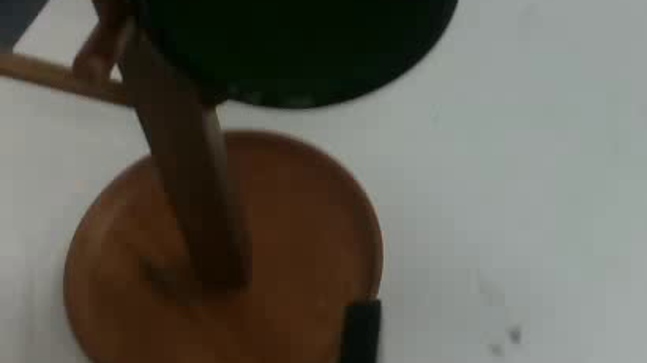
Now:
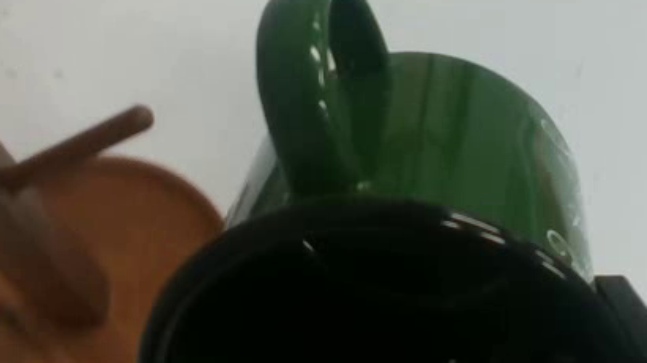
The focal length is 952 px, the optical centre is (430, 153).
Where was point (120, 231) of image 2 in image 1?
[265, 201]
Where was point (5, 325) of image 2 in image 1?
[151, 283]
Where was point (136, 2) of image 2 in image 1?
hidden
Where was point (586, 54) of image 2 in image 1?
out of view
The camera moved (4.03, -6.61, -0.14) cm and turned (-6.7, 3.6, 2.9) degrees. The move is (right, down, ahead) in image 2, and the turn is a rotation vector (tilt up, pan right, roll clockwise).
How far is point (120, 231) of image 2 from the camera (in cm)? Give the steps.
Match in image 1: (265, 201)
Lens distortion: small
With the camera's turn undone = (265, 201) rotated by (6.7, -3.6, -2.9) degrees = (202, 99)
Disparity in y = 99 - 231 = -132 px
Pixels from centre = 99 - 153 = -54 px
Depth = (focal length · move down - pixels from centre · move ahead) / disparity = (952 · (-6.61) - (-54) · (-0.14)) / (-132) = (-6292.72 - 7.56) / (-132) = -6300.28 / (-132) = 47.7 cm
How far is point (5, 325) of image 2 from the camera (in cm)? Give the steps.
Match in image 1: (151, 283)
Lens distortion: small
With the camera's turn undone = (151, 283) rotated by (6.7, -3.6, -2.9) degrees = (92, 188)
Disparity in y = 188 - 325 = -137 px
Pixels from centre = 188 - 153 = 35 px
Depth = (focal length · move down - pixels from centre · move ahead) / disparity = (952 · (-6.61) - 35 · (-0.14)) / (-137) = (-6292.72 - (-4.9)) / (-137) = -6287.82 / (-137) = 45.9 cm
